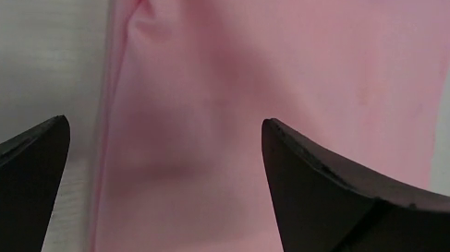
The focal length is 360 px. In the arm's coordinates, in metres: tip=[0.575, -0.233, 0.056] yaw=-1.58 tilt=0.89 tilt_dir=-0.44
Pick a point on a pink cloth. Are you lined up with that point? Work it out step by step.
Pink cloth: at (250, 20)
Going straight down, the gripper lands at: (138, 110)
Offset right in the image ≈ 0.057 m
Offset up in the image ≈ 0.046 m
Image right, in the arm's axes = (cos(yaw), sin(yaw)) = (cos(-1.58), sin(-1.58)) = (-0.009, -1.000)
Image up, in the arm's axes = (-sin(yaw), cos(yaw)) = (1.000, -0.009)
Move = offset right × image right + offset up × image up = 0.057 × (-0.009, -1.000) + 0.046 × (1.000, -0.009) = (0.045, -0.057) m
New position = tip + move = (0.575, -0.233) + (0.045, -0.057) = (0.620, -0.290) m
Distance to move = √(0.045² + (-0.057)²) = 0.073 m
Lined up (within 0.02 m)? 0.073 ≥ 0.02, so no
